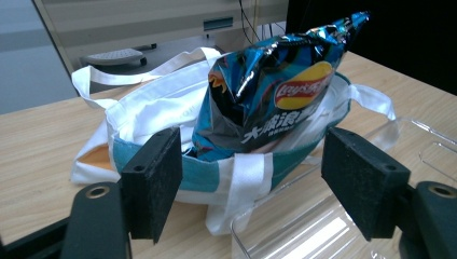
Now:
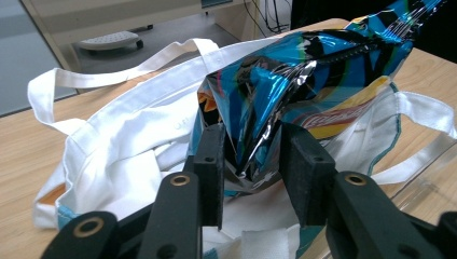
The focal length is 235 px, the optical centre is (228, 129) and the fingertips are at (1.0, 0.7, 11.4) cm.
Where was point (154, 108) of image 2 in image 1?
[168, 99]
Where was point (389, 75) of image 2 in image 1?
[331, 62]
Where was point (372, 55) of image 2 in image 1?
[316, 47]
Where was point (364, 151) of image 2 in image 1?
[326, 126]
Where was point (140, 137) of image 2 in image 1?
[156, 120]
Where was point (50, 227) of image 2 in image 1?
[83, 182]
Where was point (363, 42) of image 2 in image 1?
[308, 38]
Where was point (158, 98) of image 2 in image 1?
[171, 91]
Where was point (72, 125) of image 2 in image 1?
[108, 103]
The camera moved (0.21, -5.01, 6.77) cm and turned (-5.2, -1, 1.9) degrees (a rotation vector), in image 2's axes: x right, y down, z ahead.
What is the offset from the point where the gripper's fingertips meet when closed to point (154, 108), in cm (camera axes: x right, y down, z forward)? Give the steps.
In image 1: (168, 99)
Lens distortion: small
With the camera's turn undone = (168, 99) rotated by (5.2, 1, -1.9) degrees = (170, 79)
Shift in y = 79 - 108 = -29 px
Pixels from centre = 79 - 129 = -50 px
Depth = (focal length * move down - pixels from centre * move ahead) / shift = (235 * (-5.01) - (-50) * 6.77) / (-29) = (-1177.35 - (-338.5)) / (-29) = -838.85 / (-29) = 28.9 cm
Right of the camera = (x - centre x) * depth / focal length = (154 - 228) * 28.9 / 235 = -9.1 cm
Down from the camera = (y - centre y) * depth / focal length = (108 - 129) * 28.9 / 235 = -2.6 cm
Offset = (right, down, depth) - fingertips = (-9.1, -2.6, 28.9) - (1.0, 0.7, 11.4) = (-10.1, -3.3, 17.5) cm
Between the fingers? no
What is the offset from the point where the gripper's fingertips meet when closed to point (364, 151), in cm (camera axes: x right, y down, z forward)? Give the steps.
In image 1: (326, 126)
Lens distortion: small
With the camera's turn undone = (326, 126) rotated by (5.2, 1, -1.9) degrees = (331, 101)
Shift in y = 101 - 151 = -50 px
Pixels from centre = 101 - 129 = -28 px
Depth = (focal length * move down - pixels from centre * move ahead) / shift = (235 * (-5.01) - (-28) * 6.77) / (-50) = (-1177.35 - (-189.56)) / (-50) = -987.79 / (-50) = 19.8 cm
Right of the camera = (x - centre x) * depth / focal length = (364 - 228) * 19.8 / 235 = 11.5 cm
Down from the camera = (y - centre y) * depth / focal length = (151 - 129) * 19.8 / 235 = 1.9 cm
Offset = (right, down, depth) - fingertips = (11.5, 1.9, 19.8) - (1.0, 0.7, 11.4) = (10.5, 1.2, 8.4) cm
Between the fingers? no
